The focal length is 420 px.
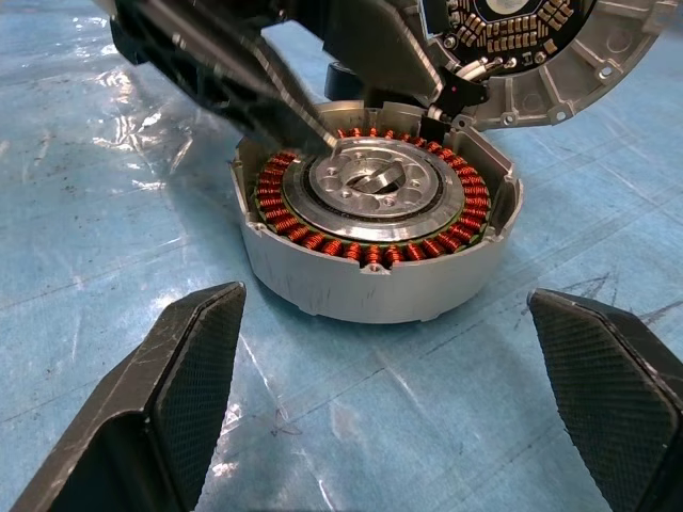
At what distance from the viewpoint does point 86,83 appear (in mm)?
258

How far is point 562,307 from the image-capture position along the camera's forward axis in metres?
0.09

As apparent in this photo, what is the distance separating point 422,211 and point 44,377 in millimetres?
119

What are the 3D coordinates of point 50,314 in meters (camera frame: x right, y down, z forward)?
(-0.093, 0.018, 0.135)

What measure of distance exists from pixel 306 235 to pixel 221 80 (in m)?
0.05

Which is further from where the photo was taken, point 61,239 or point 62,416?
point 61,239

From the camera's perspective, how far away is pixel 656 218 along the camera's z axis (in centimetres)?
17.6

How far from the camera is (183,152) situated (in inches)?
8.06

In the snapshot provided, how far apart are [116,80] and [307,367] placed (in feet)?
0.78

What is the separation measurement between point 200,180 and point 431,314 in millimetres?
120

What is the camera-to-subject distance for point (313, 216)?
0.422ft

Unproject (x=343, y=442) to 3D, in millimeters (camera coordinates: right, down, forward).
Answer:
(2, 48, 109)

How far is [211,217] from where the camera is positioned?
0.559ft

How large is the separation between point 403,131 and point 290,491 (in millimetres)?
131

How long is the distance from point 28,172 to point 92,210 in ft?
0.16

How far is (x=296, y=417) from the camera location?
113mm

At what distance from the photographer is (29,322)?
0.435 feet

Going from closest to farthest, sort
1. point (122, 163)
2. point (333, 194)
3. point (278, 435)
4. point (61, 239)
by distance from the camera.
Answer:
point (278, 435), point (333, 194), point (61, 239), point (122, 163)

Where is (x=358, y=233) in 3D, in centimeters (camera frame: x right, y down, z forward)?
(0.6, -0.7, 11.6)

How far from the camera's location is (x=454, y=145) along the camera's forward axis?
0.16 meters

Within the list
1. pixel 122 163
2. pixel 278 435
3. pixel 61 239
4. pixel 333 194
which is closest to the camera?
pixel 278 435

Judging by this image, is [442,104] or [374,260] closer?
[374,260]

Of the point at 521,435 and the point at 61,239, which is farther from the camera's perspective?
the point at 61,239
